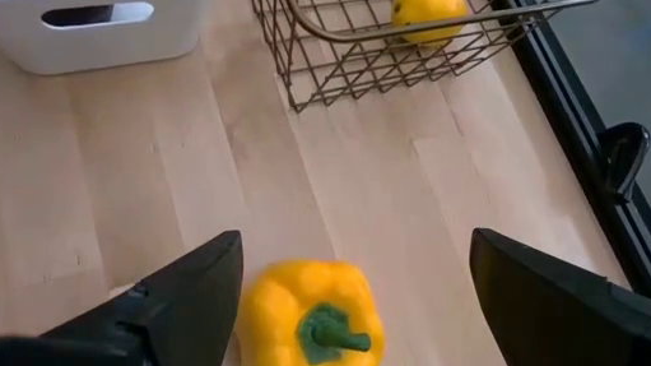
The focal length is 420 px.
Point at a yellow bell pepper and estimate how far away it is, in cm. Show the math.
Location: (308, 330)
Edges: (239, 342), (378, 321)
Span in pixels = sqrt((378 - 239)^2 + (342 - 321)^2) = 141 px
Real span ≈ 6.9 cm
Depth = focal length * real span / span in pixels = 420 * 6.9 / 141 = 20.6 cm
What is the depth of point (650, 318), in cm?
6.1
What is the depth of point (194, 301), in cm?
7.3
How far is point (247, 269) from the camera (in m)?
0.27
